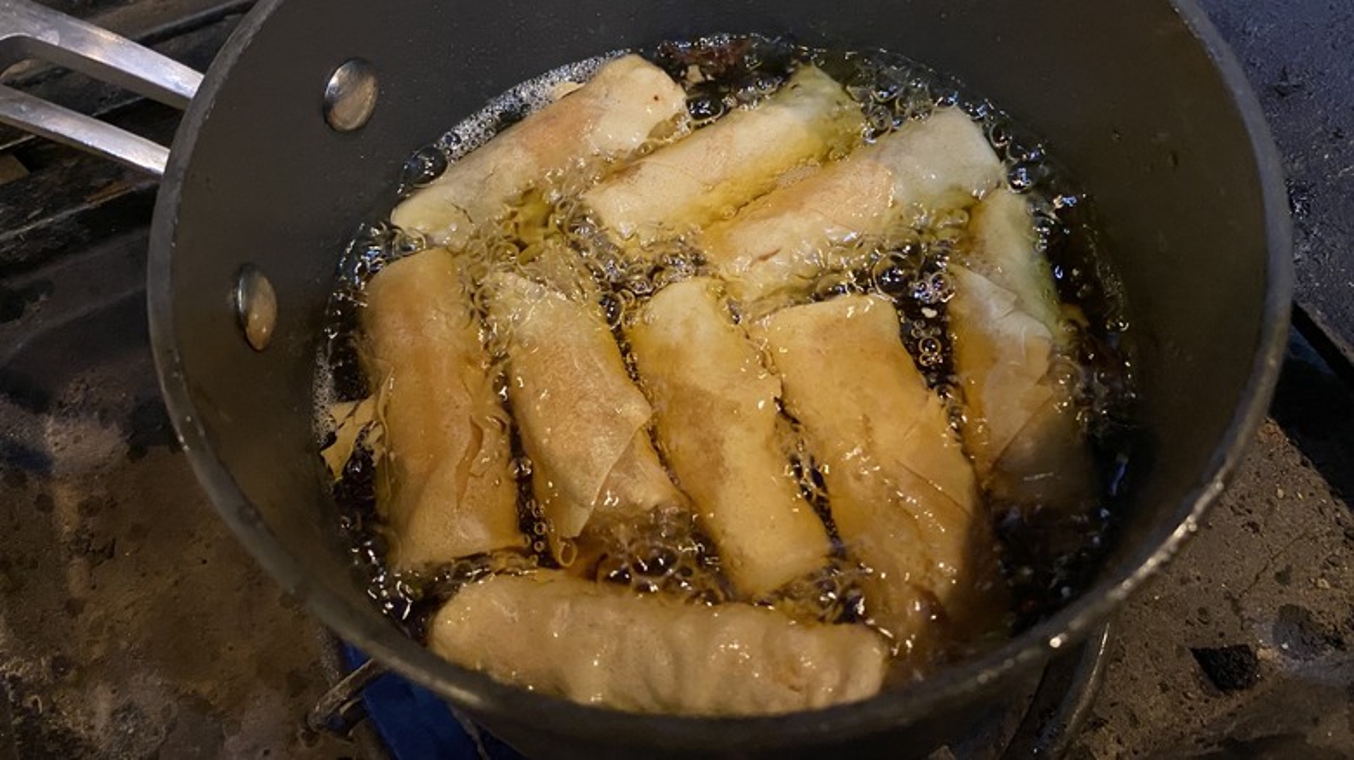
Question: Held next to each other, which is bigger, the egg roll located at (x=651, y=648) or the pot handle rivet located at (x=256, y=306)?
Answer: The egg roll.

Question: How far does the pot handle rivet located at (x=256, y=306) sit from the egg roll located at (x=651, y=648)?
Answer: 129 mm.

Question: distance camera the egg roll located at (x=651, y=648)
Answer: 324 mm.

